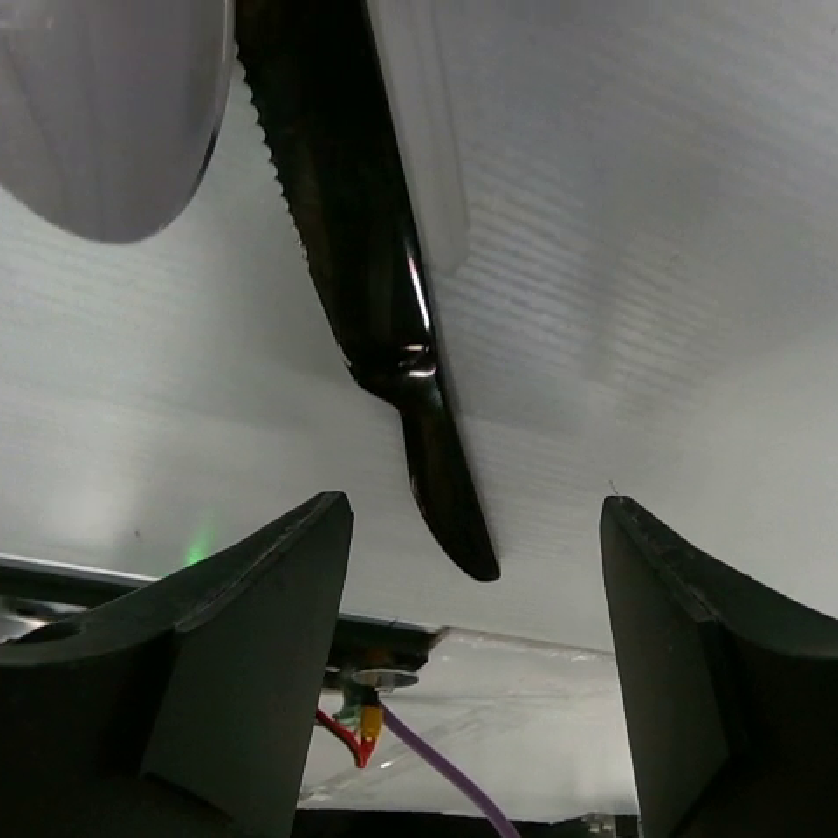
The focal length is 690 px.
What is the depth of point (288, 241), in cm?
11.7
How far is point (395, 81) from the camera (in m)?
0.094
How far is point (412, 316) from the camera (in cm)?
12.7
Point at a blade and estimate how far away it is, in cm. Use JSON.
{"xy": [308, 53], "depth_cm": 8.8}
